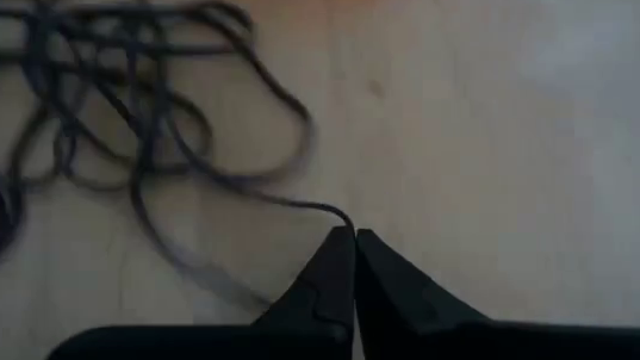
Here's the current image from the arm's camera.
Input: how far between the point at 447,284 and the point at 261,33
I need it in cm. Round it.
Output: Roughly 10 cm.
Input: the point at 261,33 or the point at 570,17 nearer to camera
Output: The point at 261,33.
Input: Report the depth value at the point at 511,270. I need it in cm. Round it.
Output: Roughly 11 cm.
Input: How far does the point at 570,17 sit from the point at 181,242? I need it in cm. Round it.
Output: Roughly 17 cm.
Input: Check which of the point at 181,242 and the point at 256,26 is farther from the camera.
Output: The point at 256,26.
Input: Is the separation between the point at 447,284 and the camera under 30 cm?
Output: Yes.
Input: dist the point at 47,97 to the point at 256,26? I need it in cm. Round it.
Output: Roughly 7 cm.
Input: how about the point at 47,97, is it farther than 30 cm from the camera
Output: No.
